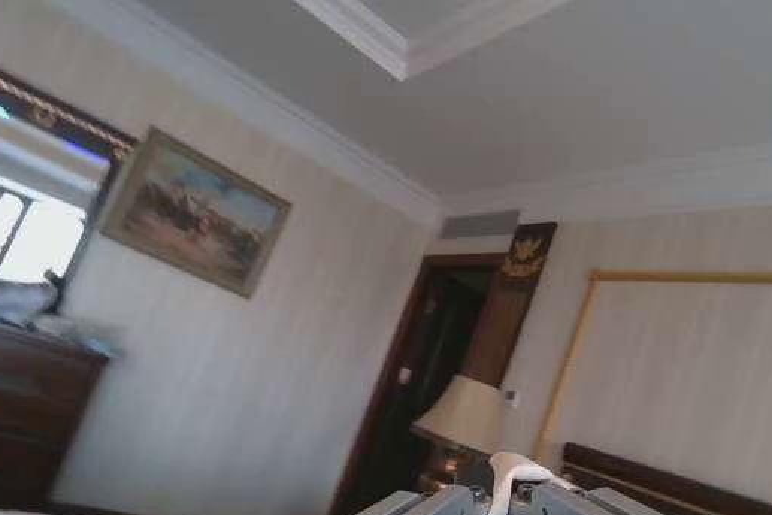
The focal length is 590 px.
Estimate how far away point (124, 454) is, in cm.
307.1
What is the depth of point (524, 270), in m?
3.141
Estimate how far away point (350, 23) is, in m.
2.523
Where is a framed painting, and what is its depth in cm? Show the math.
Position in the image: (185, 211)
Endpoints: (175, 265), (220, 166)
Apparent size = √((220 - 175)² + (265 - 166)²) = 109 px
Actual size ≈ 59.8 cm
Distance = focal length · actual size / apparent size = 590 · 59.8 / 109 = 323.7 cm
